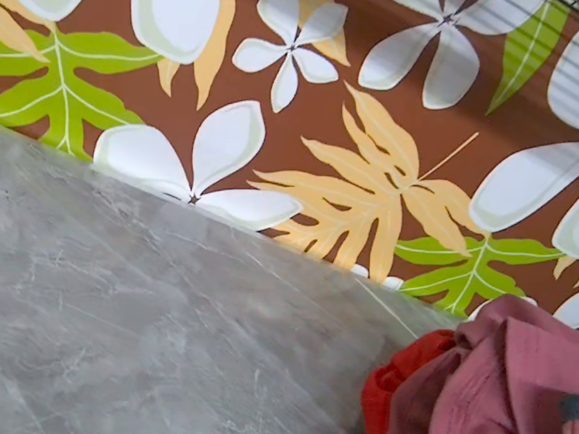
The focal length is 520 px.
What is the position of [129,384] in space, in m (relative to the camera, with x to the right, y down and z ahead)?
(-0.105, 0.104, 0.323)

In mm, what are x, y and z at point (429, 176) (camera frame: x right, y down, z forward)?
(135, -34, 607)

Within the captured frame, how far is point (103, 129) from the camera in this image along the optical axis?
1.651ft

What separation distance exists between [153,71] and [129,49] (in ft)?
0.096

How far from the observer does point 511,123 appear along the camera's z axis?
1.933 feet

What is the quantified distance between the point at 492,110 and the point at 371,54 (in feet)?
0.444

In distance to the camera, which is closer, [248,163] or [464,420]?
[464,420]

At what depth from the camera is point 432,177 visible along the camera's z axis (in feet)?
1.994

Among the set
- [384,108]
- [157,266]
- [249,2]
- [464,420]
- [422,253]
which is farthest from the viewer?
[422,253]

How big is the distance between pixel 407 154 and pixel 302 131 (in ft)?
0.366

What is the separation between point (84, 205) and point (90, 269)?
7.3 cm

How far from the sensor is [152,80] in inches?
19.30

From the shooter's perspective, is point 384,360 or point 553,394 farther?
point 384,360

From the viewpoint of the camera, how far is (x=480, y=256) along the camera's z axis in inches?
26.78

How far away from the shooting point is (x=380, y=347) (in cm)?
53.7

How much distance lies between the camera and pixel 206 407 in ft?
1.148

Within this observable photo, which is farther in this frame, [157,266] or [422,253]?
[422,253]

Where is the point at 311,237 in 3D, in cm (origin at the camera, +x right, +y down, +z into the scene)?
(1.9, 2.5, 62.5)

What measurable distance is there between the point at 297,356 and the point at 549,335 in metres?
0.177

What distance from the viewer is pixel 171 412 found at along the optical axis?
0.328m

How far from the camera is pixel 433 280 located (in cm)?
69.2

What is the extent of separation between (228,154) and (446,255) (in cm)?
28.7

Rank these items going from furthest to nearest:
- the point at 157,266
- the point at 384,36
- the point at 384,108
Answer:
the point at 384,108 > the point at 384,36 > the point at 157,266
